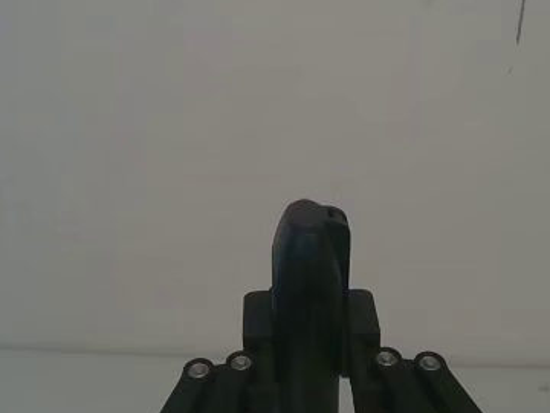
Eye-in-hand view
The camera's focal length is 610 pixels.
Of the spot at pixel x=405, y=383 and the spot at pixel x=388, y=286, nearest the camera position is the spot at pixel x=405, y=383.
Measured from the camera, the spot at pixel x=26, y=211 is 0.62 m away.
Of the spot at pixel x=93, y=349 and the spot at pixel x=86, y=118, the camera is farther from the spot at pixel x=93, y=349.
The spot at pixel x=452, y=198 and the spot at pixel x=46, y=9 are 0.40 m apart.
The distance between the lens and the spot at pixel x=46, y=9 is 0.53 m.
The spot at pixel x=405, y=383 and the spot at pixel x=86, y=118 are 0.49 m apart.
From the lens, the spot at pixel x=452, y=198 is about 0.52 m away.
